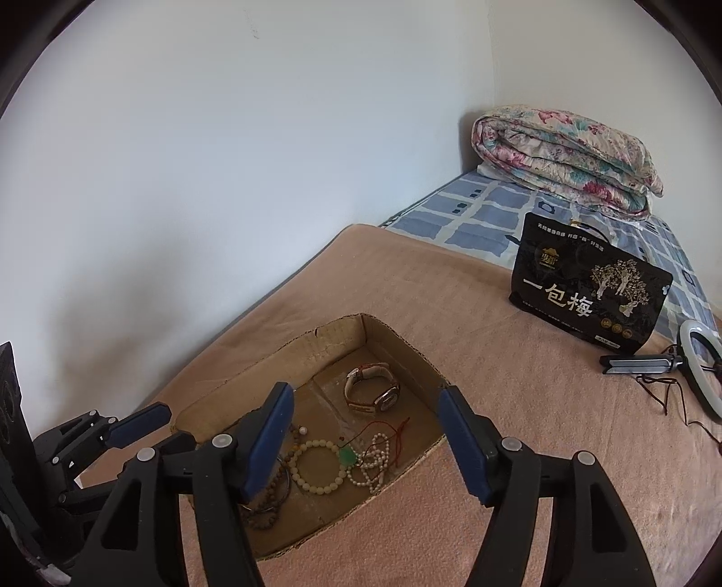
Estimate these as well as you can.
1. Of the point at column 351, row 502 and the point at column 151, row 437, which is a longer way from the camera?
the point at column 151, row 437
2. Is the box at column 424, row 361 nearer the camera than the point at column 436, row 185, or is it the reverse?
the box at column 424, row 361
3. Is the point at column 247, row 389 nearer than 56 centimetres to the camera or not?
yes
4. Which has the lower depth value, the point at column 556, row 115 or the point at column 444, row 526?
the point at column 444, row 526
